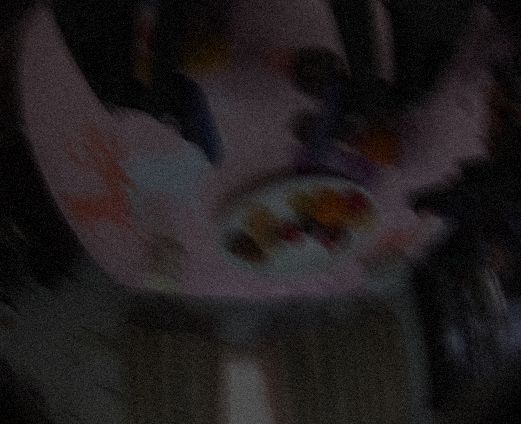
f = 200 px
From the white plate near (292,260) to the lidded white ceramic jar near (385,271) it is 24.0 centimeters.
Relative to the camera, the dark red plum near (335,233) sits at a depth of 28.6 centimeters.
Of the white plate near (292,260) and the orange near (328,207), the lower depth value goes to the orange.
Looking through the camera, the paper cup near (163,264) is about 26.5 centimeters away.
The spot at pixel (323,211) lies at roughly 24.1 centimeters from the camera.
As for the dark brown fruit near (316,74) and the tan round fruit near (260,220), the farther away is the tan round fruit.
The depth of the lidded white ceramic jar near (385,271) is 40.1 centimeters.
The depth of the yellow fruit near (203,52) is 10.9 centimeters.
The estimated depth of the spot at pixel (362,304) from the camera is 108.4 centimeters.
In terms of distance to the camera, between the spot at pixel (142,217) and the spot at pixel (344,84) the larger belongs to the spot at pixel (142,217).
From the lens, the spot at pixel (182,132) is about 8.6 centimeters away.
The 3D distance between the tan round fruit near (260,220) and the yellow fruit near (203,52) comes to 20.1 centimeters.
